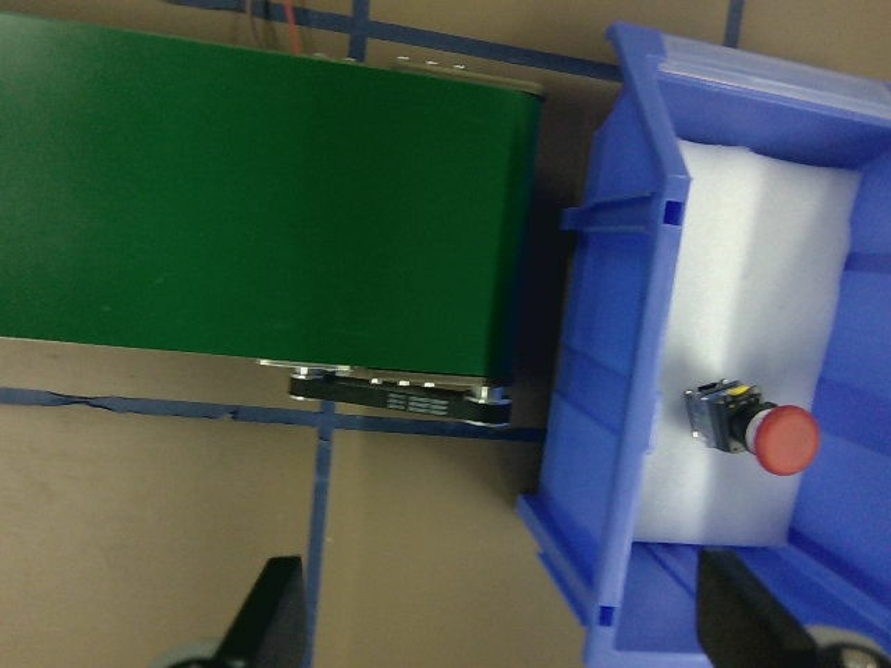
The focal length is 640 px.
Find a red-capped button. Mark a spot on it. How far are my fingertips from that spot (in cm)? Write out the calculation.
Where the fingertips would meet: at (497, 571), depth ≈ 16.0 cm
Red-capped button: at (787, 437), depth ≈ 34.0 cm
Ahead = object depth − fingertip depth = 34.0 − 16.0 = 18.0 cm
Right of the fingertips ≈ 16.6 cm
Down from the fingertips ≈ -0.3 cm
Total distance = √(ahead² + right² + down²) = √(18.0² + 16.6² + (-0.3)²) = 24.5 cm
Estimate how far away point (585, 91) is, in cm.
40.5
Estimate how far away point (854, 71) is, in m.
0.44
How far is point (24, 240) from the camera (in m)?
0.30
